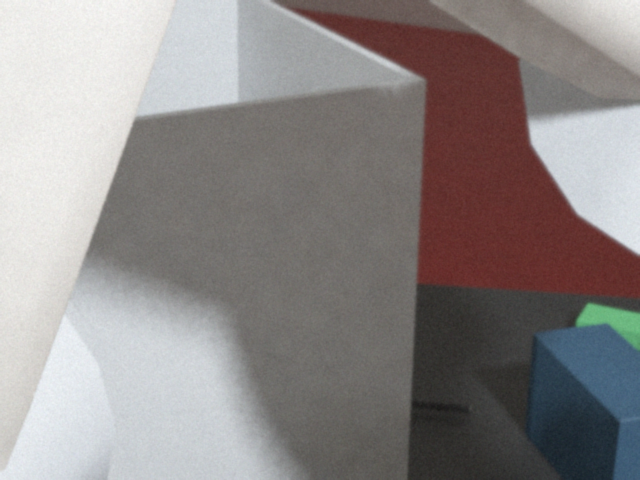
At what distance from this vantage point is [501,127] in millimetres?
3496

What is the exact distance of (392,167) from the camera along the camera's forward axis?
610 mm

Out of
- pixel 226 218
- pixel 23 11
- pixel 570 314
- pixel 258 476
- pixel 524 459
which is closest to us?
pixel 23 11

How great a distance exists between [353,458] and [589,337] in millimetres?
147

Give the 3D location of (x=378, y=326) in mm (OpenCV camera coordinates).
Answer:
(28, 41, 640)

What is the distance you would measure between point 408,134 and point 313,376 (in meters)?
0.122

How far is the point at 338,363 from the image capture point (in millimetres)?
637

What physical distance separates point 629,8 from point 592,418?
0.365 meters

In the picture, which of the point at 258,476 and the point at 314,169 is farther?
the point at 258,476

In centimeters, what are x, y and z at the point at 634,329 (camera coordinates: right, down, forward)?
(19.3, 5.5, 82.6)

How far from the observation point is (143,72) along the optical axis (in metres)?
0.322

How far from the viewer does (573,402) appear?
0.682 meters

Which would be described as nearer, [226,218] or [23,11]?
[23,11]

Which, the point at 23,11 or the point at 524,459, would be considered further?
the point at 524,459

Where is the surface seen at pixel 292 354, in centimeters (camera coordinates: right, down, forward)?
(-1.3, 5.3, 62.2)

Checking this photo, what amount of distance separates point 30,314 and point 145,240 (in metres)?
0.217

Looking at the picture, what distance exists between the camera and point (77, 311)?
562 mm

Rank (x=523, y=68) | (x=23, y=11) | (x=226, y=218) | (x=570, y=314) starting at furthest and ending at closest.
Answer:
(x=570, y=314) → (x=226, y=218) → (x=523, y=68) → (x=23, y=11)

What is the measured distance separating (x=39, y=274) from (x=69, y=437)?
3.95 inches

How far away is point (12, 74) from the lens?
0.968 ft

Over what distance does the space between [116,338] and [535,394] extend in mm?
255

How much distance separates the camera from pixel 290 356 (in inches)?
24.50

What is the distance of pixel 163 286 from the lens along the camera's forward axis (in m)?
0.577
